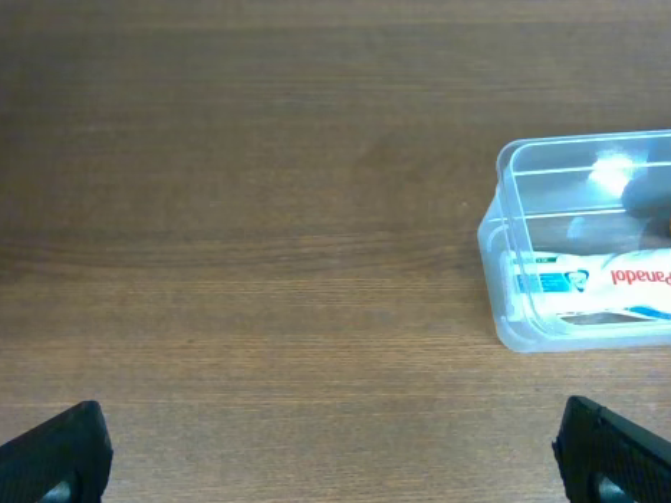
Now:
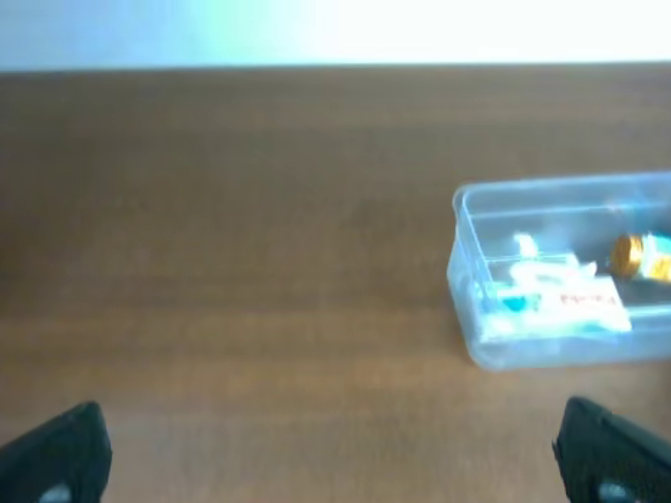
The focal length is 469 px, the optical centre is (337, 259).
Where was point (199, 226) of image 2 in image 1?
[190, 164]
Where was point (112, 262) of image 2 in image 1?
[94, 209]
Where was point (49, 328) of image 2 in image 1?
[30, 290]
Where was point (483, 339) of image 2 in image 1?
[514, 319]
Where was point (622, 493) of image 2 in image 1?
on the gripper
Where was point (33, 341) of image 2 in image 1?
[15, 306]
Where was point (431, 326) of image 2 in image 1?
[456, 295]
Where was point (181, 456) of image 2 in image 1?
[183, 439]
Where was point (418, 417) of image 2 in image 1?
[437, 401]
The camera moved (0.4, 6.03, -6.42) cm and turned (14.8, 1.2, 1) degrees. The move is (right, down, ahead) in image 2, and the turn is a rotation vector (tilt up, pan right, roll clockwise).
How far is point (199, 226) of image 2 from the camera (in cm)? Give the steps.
Match in image 1: (190, 164)
Lens distortion: small
With the camera's turn undone = (190, 164) rotated by (-14.8, -1.2, -1) degrees = (181, 289)
Disparity in y = 289 − 226 = 63 px
Pixels from centre = 289 − 259 = 30 px
Depth = (focal length × move down − pixels from centre × move ahead) ÷ disparity = (469 × 6.03 − 30 × (-6.42)) ÷ 63 = (2828.07 − (-192.6)) ÷ 63 = 3020.67 ÷ 63 = 47.9 cm
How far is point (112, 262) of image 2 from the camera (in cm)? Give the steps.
Match in image 1: (94, 209)
Lens distortion: small
With the camera's turn undone = (94, 209) rotated by (-14.8, -1.2, -1) degrees = (80, 335)
Disparity in y = 335 − 262 = 73 px
Pixels from centre = 335 − 259 = 76 px
Depth = (focal length × move down − pixels from centre × move ahead) ÷ disparity = (469 × 6.03 − 76 × (-6.42)) ÷ 73 = (2828.07 − (-487.92)) ÷ 73 = 3315.99 ÷ 73 = 45.4 cm
